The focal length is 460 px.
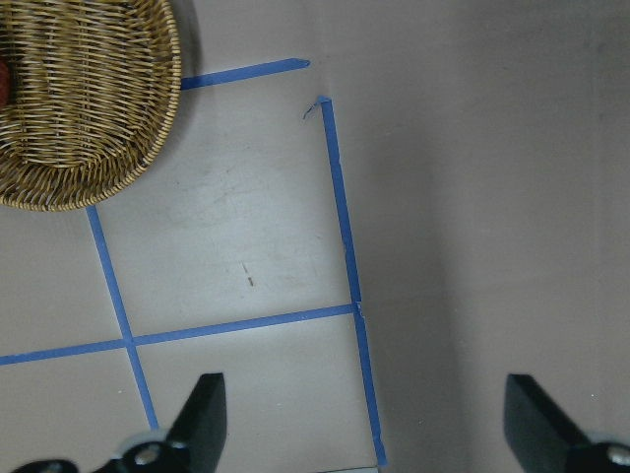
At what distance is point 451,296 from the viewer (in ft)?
1.517

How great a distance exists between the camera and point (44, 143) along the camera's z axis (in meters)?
0.415

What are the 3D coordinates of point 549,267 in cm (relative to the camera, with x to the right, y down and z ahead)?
(22.4, 3.2, 45.4)

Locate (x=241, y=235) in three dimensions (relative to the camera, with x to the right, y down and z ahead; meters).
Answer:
(-0.079, 0.000, 0.447)

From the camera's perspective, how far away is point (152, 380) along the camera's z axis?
0.491 metres

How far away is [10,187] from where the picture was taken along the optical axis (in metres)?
0.402

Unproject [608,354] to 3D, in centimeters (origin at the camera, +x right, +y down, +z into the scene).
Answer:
(29.9, 12.4, 47.9)

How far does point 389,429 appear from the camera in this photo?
50.6 centimetres

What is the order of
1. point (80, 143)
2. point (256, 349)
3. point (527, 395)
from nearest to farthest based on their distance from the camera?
point (527, 395)
point (80, 143)
point (256, 349)

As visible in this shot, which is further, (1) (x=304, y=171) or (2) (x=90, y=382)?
(2) (x=90, y=382)

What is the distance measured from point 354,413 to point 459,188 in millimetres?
264

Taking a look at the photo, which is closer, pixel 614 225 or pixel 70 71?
pixel 70 71

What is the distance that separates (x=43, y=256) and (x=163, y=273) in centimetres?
11.9

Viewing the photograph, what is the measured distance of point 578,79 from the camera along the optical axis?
40.6 centimetres

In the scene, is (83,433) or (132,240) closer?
(132,240)

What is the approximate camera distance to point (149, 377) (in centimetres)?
49.0

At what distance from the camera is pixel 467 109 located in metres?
0.414

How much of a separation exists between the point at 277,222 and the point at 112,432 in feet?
1.004

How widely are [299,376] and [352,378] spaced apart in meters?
0.056

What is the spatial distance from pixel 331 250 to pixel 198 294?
141 mm

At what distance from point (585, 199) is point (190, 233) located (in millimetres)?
379

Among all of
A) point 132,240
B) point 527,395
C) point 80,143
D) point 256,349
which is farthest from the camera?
point 256,349

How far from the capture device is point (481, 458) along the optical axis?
51.6cm
